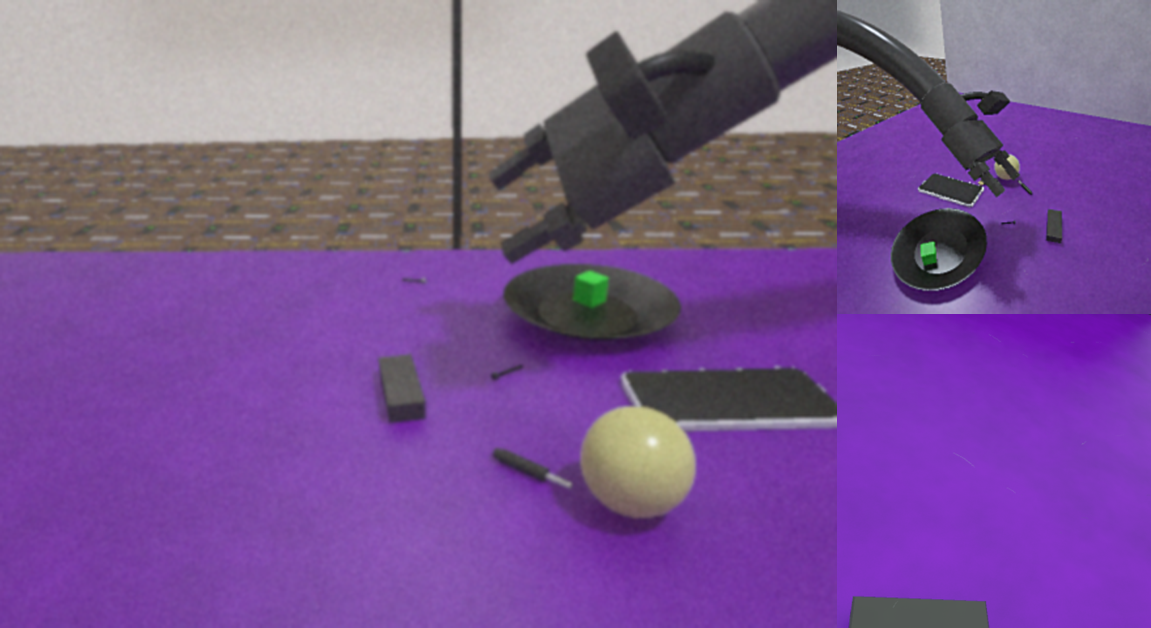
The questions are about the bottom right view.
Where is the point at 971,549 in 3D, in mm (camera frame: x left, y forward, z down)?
(15, 311, 55)

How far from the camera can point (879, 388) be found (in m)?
0.431

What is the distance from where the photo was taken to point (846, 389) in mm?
414

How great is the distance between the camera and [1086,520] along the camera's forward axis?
371mm

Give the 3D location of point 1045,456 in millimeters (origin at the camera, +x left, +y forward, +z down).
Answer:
(-50, 426, -14)

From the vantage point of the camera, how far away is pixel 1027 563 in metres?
0.316

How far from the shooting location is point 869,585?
26.9 centimetres

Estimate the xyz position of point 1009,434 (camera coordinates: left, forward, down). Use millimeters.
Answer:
(-15, 437, -36)

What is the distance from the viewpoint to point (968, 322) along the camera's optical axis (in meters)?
0.619

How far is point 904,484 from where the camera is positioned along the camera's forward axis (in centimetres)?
34.2

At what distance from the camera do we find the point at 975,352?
553mm

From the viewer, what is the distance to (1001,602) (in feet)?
0.934
